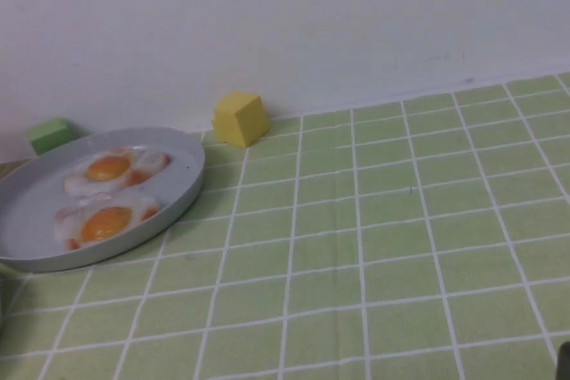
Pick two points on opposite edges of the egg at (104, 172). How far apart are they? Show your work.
Actual size ≈ 9.2 cm
Endpoints: (63, 183), (169, 157)
Size in the image = √((169 - 63)² + (183 - 157)²) = 109 px
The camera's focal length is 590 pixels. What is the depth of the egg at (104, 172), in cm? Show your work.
Depth = focal length · actual size / size in the image = 590 · 9.2 / 109 = 49.8 cm
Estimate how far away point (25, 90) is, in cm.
54.7
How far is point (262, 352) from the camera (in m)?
0.34
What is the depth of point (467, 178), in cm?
43.9
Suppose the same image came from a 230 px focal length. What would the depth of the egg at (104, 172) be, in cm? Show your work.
Depth = focal length · actual size / size in the image = 230 · 9.2 / 109 = 19.4 cm
